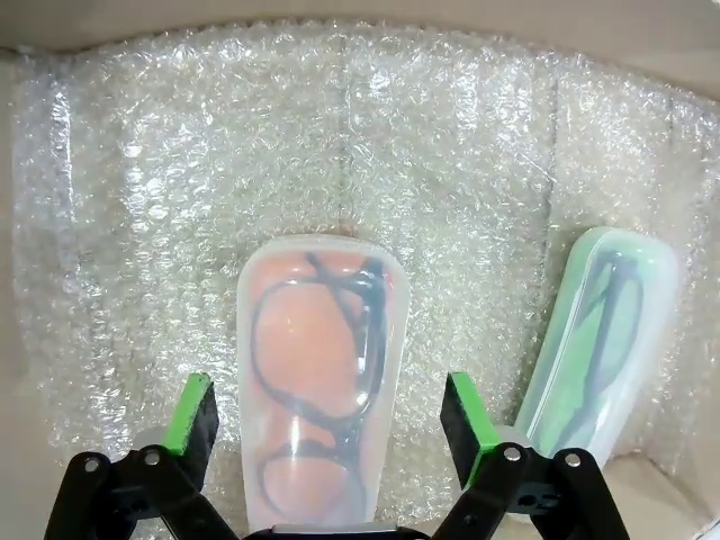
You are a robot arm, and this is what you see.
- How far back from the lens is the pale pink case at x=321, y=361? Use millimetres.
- Roughly 166 mm.
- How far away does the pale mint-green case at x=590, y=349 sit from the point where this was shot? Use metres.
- Somewhere near 0.153 m.
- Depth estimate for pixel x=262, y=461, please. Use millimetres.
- Somewhere near 175 mm.
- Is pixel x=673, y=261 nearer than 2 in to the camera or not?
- no
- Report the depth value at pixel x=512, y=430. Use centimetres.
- It's about 10.6 cm away.
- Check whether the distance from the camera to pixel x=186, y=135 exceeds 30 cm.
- no
